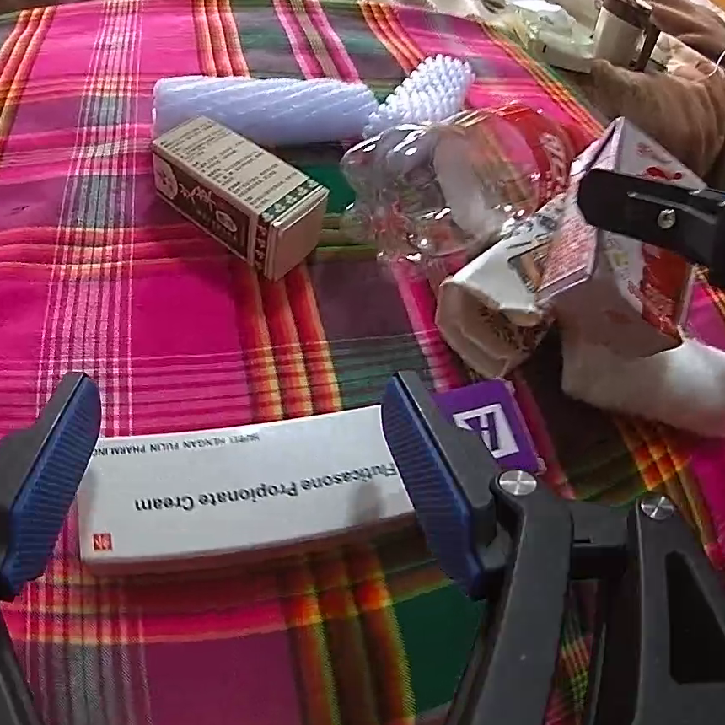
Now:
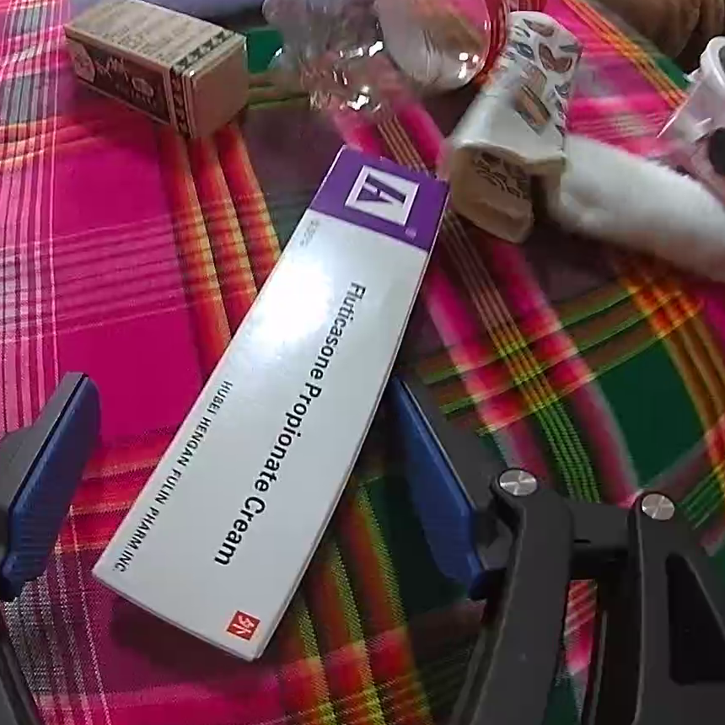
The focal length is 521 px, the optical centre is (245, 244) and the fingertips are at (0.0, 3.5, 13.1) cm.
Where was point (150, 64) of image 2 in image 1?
[239, 205]
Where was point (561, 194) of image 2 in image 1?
[567, 355]
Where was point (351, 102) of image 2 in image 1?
[410, 256]
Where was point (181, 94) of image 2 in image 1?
[265, 239]
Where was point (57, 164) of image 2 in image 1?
[135, 280]
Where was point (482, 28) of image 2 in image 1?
[533, 193]
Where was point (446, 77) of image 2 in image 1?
[496, 235]
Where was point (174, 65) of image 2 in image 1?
[263, 212]
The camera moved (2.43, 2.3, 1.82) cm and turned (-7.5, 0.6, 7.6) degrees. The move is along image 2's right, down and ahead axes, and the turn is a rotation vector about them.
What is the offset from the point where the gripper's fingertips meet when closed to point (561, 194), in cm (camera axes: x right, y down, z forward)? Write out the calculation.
Same point in image 1: (567, 355)
Lens distortion: too large to triangulate
Estimated depth ≈ 14.6 cm
Right of the camera ≈ 10.3 cm
Down from the camera ≈ -1.6 cm
Offset = (right, down, depth) - fingertips = (10.3, -1.6, 14.6) - (0.0, 3.5, 13.1) = (10.3, -5.1, 1.5) cm
Would closing now pinch that exact spot? no
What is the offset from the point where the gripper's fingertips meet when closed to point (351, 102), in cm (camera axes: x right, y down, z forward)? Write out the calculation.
Same point in image 1: (410, 256)
Lens distortion: too large to triangulate
Estimated depth ≈ 17.1 cm
Right of the camera ≈ 3.6 cm
Down from the camera ≈ -4.9 cm
Offset = (right, down, depth) - fingertips = (3.6, -4.9, 17.1) - (0.0, 3.5, 13.1) = (3.6, -8.4, 4.0) cm
Would closing now pinch that exact spot? no
